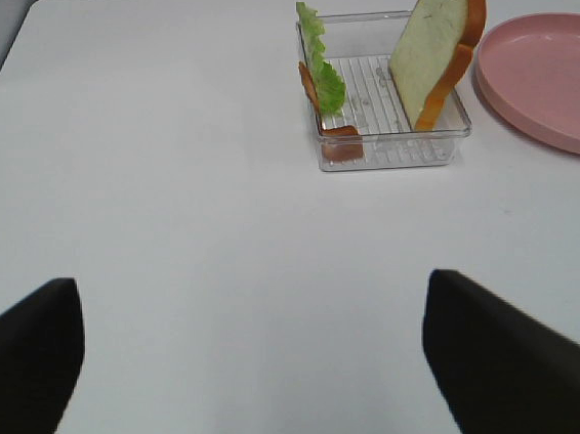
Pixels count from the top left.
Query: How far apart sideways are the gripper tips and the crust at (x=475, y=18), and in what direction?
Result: right 189 mm
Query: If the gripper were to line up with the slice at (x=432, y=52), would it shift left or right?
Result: right
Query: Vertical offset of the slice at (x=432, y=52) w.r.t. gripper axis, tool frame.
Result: up 13 mm
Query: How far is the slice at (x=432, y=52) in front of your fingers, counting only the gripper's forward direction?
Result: 371 mm
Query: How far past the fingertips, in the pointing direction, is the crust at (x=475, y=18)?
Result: 330 mm
